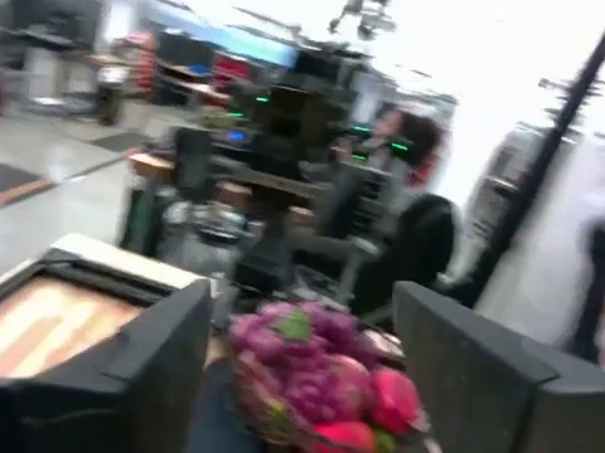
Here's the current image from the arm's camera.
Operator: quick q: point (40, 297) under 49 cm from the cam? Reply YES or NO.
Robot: NO.
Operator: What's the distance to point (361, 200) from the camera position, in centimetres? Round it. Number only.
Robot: 37
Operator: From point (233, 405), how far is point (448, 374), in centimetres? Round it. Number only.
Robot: 50
